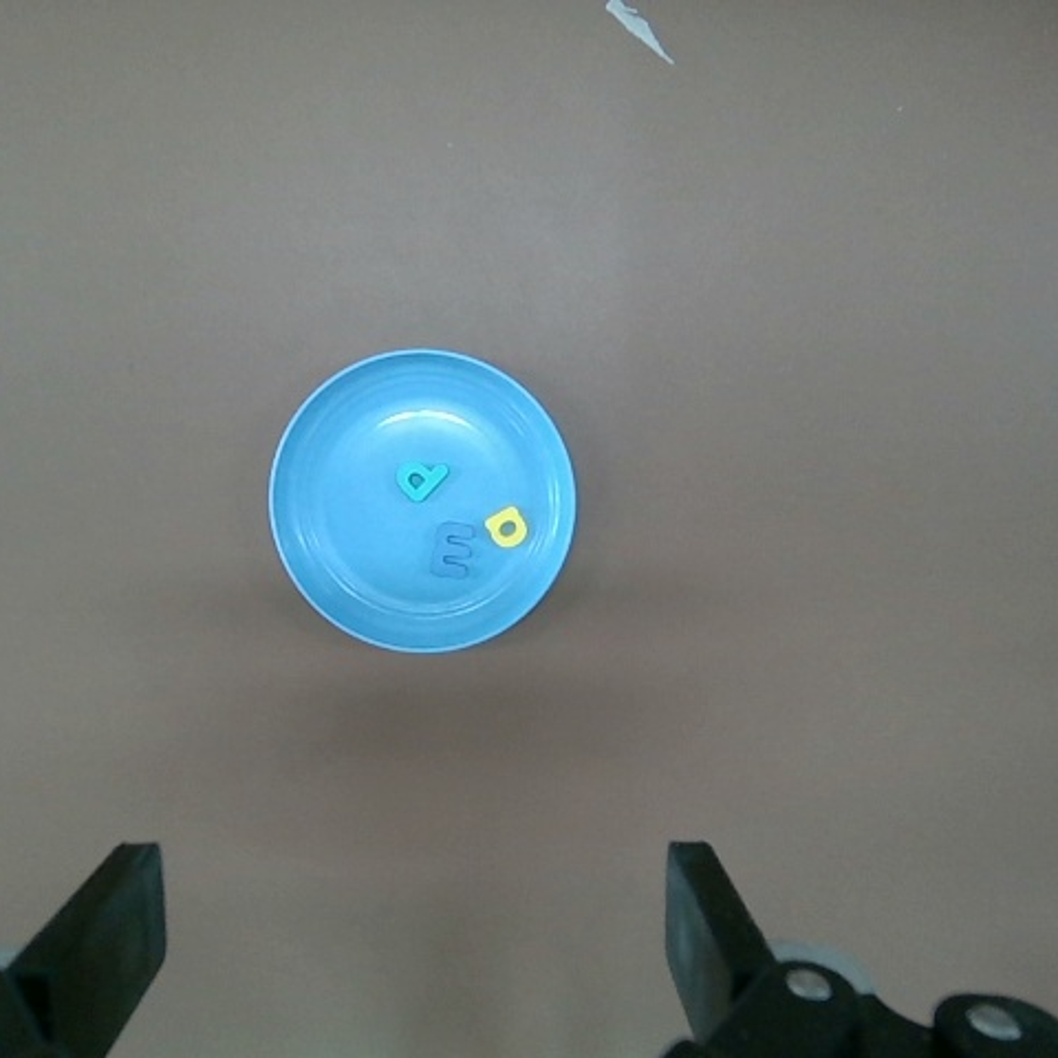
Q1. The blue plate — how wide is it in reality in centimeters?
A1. 19.8

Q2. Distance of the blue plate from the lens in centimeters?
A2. 57.3

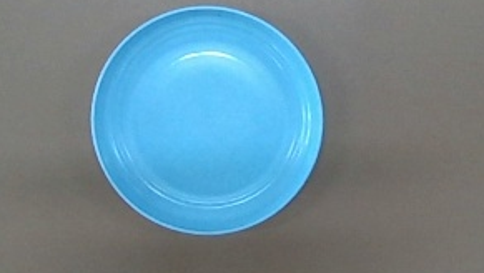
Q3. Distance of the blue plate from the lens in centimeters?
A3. 57.1

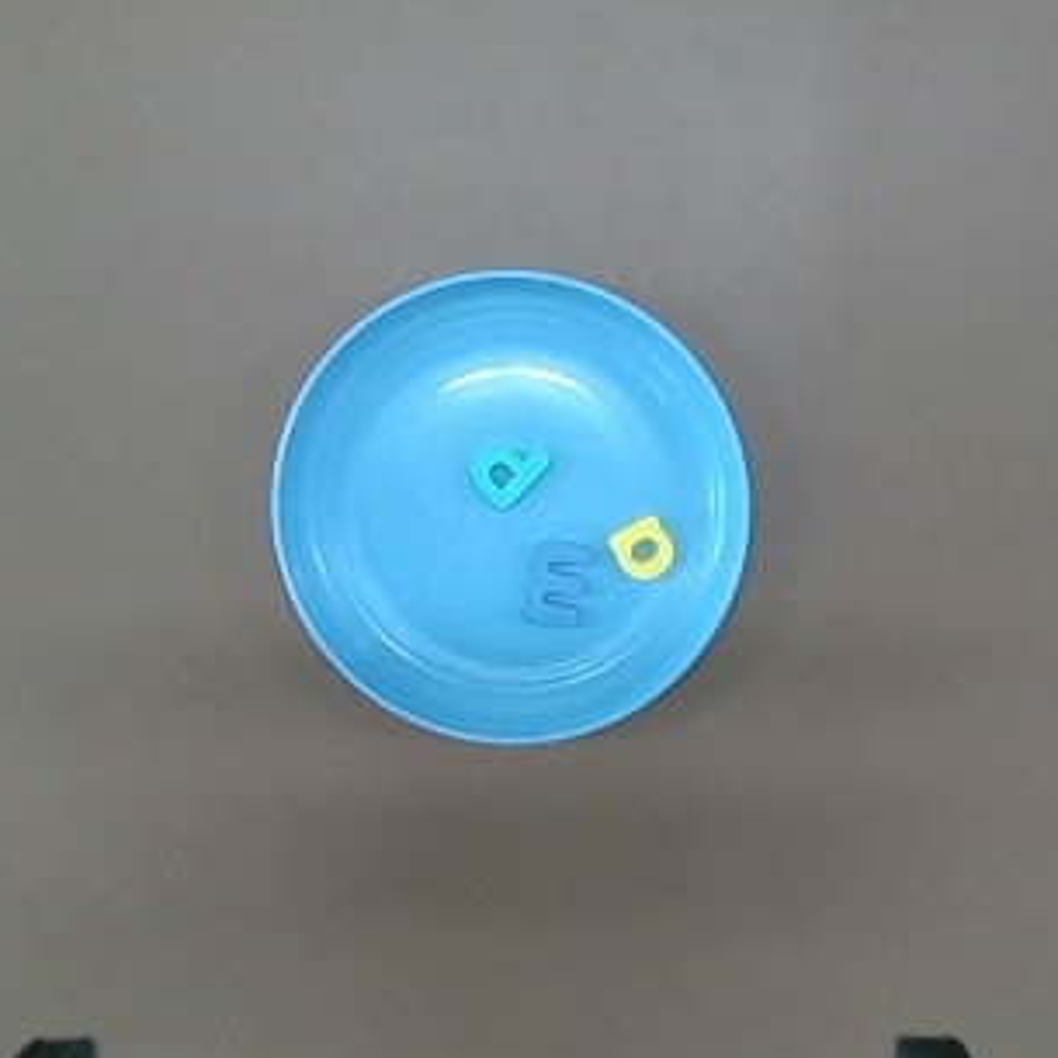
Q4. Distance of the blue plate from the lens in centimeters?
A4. 58.0

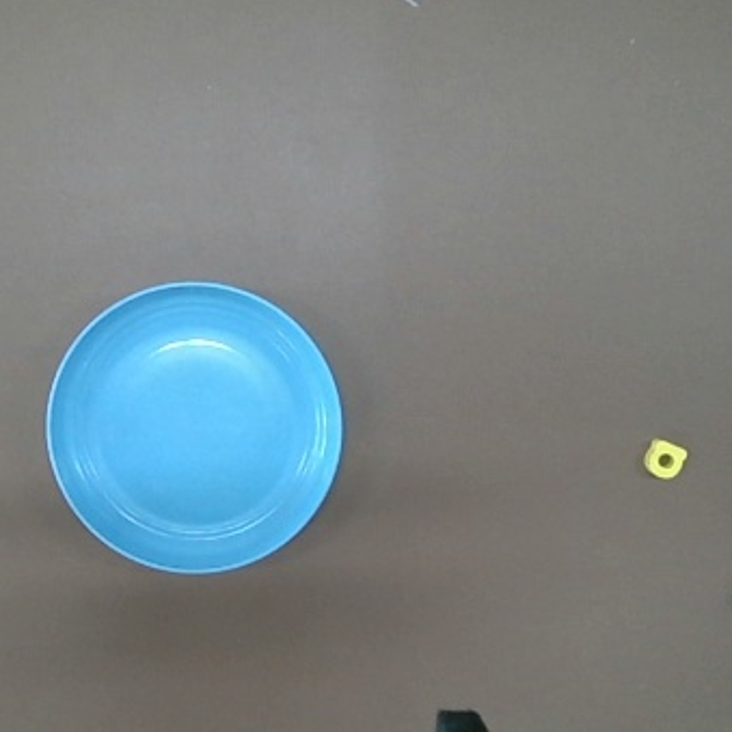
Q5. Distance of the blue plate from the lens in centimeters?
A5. 58.1

